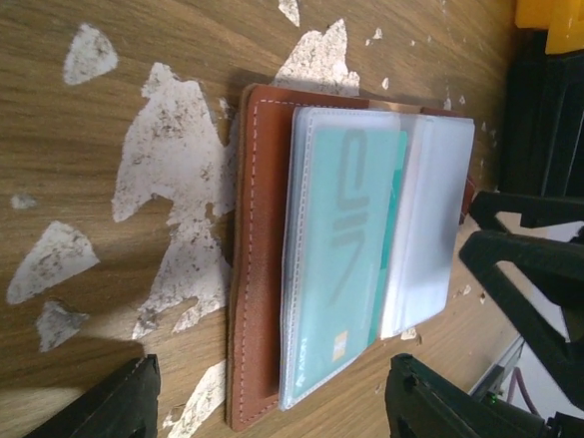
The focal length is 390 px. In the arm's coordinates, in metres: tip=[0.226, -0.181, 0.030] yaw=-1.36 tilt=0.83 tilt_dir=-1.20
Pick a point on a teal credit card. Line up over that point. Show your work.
Teal credit card: pixel (347, 171)
Going straight down, the gripper lands at: (209, 343)
Offset right in the image ≈ 0.043 m
Offset up in the image ≈ 0.044 m
Image right, in the arm's axes = (cos(yaw), sin(yaw)) = (cos(-1.36), sin(-1.36)) = (0.209, -0.978)
Image up, in the arm's axes = (-sin(yaw), cos(yaw)) = (0.978, 0.209)
Move = offset right × image right + offset up × image up = 0.043 × (0.209, -0.978) + 0.044 × (0.978, 0.209) = (0.052, -0.033) m
Target = tip + move = (0.226, -0.181) + (0.052, -0.033) = (0.278, -0.214) m
Distance to move = √(0.052² + (-0.033)²) = 0.062 m
Already lined up (within 0.02 m)? 0.062 ≥ 0.02, so no
